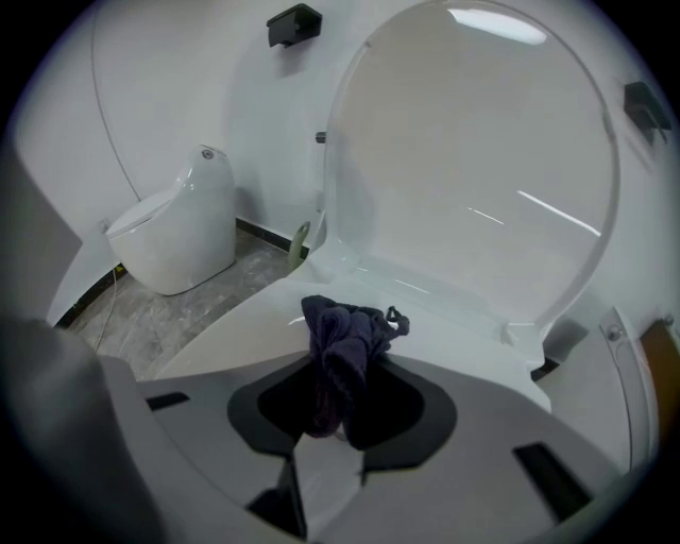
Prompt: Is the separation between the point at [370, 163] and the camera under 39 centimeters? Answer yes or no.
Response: yes

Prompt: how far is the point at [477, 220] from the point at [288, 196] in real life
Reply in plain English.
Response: distance from the point at [288, 196] to the point at [477, 220] is roughly 75.8 centimeters

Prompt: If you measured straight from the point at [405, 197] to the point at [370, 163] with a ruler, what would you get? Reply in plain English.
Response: A straight line from the point at [405, 197] to the point at [370, 163] would be 5.4 centimeters long.

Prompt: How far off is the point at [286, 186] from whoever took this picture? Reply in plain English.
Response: The camera is separated from the point at [286, 186] by 67.2 centimeters.

